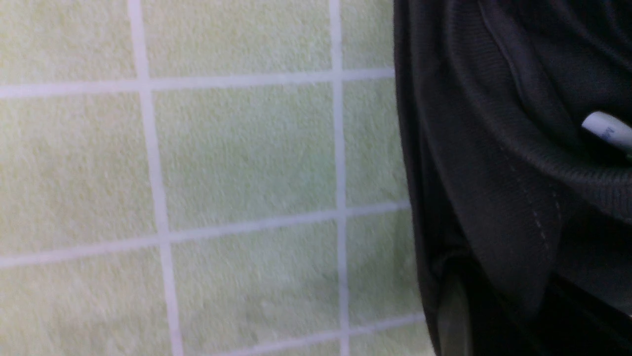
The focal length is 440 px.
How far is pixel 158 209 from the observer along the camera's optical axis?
112 mm

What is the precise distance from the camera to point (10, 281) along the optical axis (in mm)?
105

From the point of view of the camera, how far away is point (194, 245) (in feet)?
0.382

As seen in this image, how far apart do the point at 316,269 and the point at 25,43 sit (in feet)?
0.293

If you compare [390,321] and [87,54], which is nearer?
[87,54]

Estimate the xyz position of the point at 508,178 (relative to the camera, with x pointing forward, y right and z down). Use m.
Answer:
(0.114, 0.049, -0.001)

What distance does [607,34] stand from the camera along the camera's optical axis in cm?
12.1

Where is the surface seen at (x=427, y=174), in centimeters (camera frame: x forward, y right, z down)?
(12.3, 3.0, -0.2)

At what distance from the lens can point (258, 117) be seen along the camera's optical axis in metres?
0.115

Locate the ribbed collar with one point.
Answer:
[543, 163]

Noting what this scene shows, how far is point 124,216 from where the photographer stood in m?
0.110

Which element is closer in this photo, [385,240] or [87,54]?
[87,54]

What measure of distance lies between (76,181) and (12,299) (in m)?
0.032

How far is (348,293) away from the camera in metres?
0.133

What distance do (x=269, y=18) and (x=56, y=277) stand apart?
0.268 feet

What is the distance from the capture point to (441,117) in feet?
0.389

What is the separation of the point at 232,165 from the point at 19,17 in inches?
2.19
